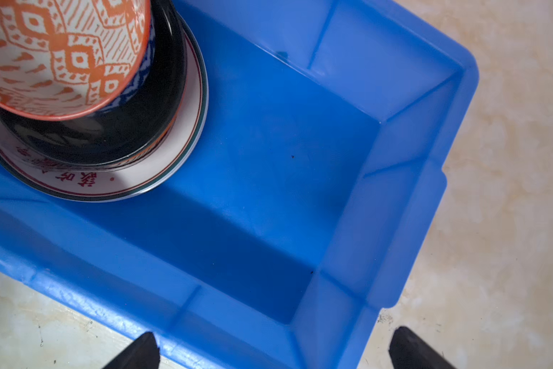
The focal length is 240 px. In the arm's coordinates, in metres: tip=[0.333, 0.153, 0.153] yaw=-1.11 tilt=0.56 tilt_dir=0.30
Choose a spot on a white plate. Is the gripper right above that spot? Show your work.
White plate: at (148, 175)
Going straight down, the gripper lands at: (258, 274)
Offset right in the image ≈ -0.093 m
Offset up in the image ≈ 0.083 m
Image right, in the arm's axes = (cos(yaw), sin(yaw)) = (cos(-1.11), sin(-1.11)) = (0.445, -0.896)
Image up, in the arm's axes = (-sin(yaw), cos(yaw)) = (0.896, 0.445)
Move = offset right · image right + offset up · image up = -0.093 · (0.445, -0.896) + 0.083 · (0.896, 0.445) = (0.033, 0.120) m
New position = tip + move = (0.333, 0.153) + (0.033, 0.120) = (0.366, 0.273) m
Distance to move = √(0.033² + 0.120²) = 0.124 m
Lined up (within 0.02 m)? 0.124 ≥ 0.02, so no
